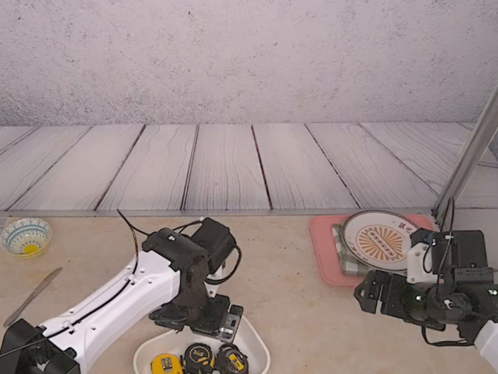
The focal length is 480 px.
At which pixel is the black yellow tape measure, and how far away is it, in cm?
(232, 366), 91.8 cm
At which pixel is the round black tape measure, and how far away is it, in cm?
(199, 359), 93.0 cm
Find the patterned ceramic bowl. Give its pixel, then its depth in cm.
(24, 237), 116.4 cm
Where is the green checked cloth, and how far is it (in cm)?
(349, 266), 110.6 cm
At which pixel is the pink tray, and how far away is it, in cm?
(323, 250), 115.3 cm
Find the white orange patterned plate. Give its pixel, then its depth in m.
(376, 239), 1.162 m
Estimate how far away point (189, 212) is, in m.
1.28
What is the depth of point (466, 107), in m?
1.05
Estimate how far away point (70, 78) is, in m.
1.00
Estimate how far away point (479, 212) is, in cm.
112.4
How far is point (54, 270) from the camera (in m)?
1.14
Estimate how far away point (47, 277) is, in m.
1.12
